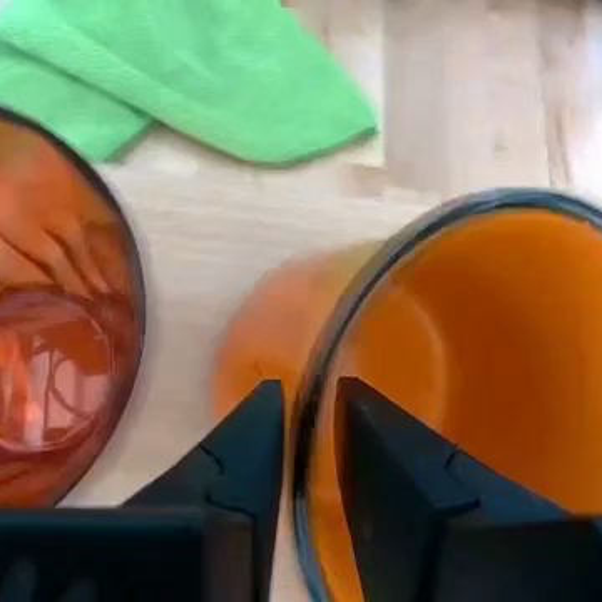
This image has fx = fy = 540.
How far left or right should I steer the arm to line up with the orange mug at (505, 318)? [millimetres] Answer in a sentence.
Lining my fingers up with the orange mug at (505, 318) takes a sideways move of 63mm right.

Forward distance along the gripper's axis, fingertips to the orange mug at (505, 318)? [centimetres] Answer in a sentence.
Projected onto the approach axis, the distance from the fingertips to the orange mug at (505, 318) comes to 5.3cm.

